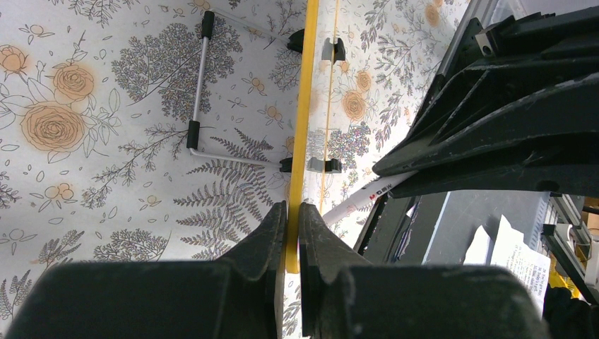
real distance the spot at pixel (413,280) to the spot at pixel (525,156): 139 mm
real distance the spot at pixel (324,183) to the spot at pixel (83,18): 288 mm
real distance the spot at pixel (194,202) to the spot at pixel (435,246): 396 mm
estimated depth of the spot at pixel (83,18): 252 mm
